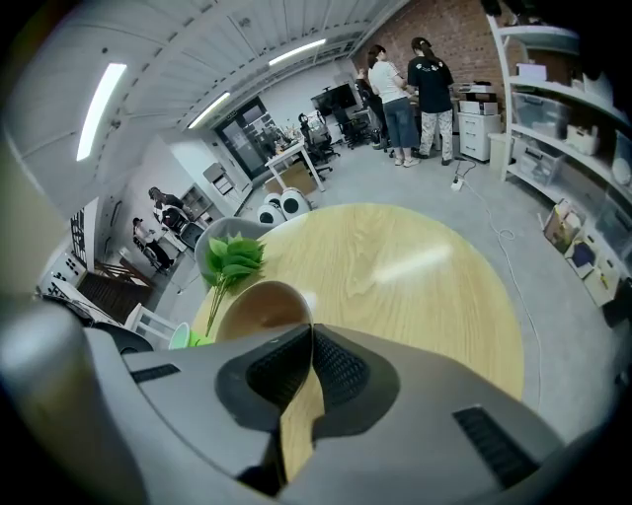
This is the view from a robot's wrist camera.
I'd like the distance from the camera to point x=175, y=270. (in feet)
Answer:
8.7 feet
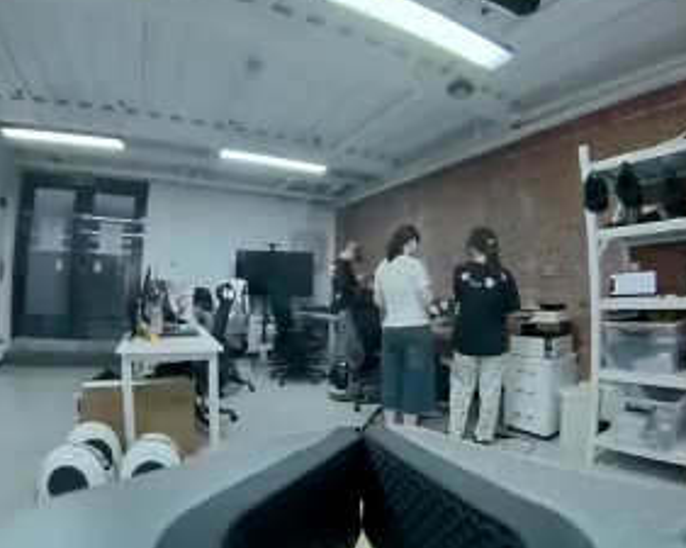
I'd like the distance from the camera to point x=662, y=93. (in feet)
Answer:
6.5 feet
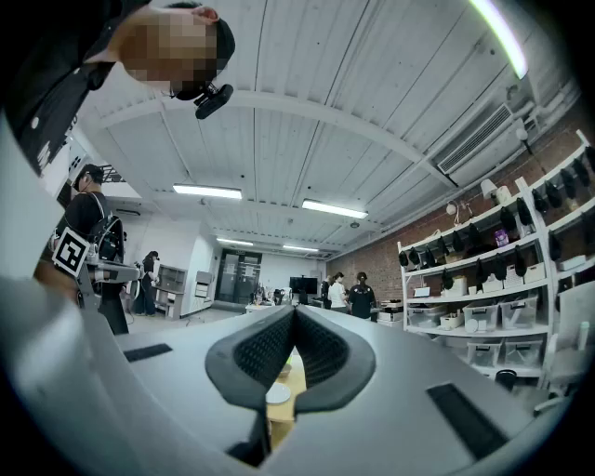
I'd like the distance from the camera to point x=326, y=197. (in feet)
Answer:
8.9 feet
